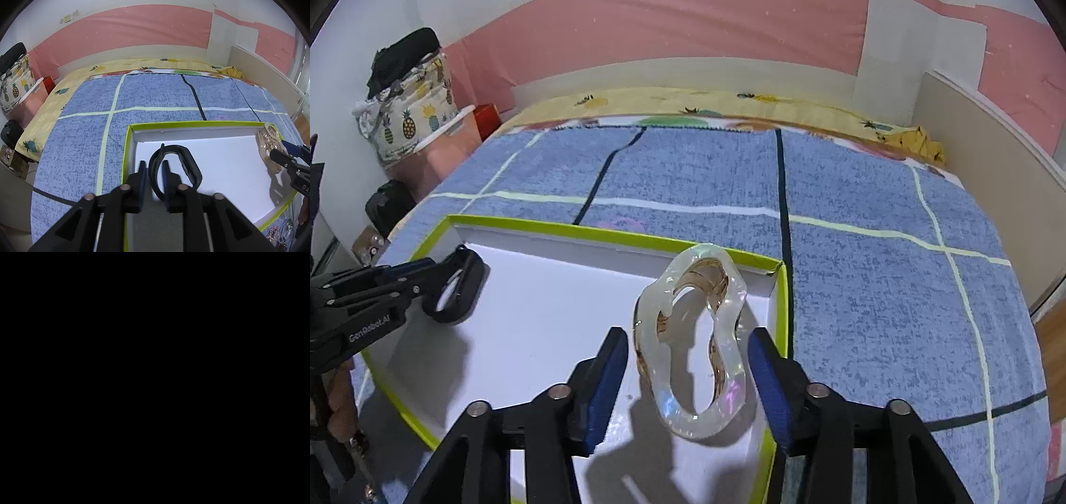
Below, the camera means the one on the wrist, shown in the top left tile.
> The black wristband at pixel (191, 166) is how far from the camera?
4.7 in
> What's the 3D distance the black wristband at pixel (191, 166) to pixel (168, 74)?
9.9 in
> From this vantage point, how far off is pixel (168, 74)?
11.3 in
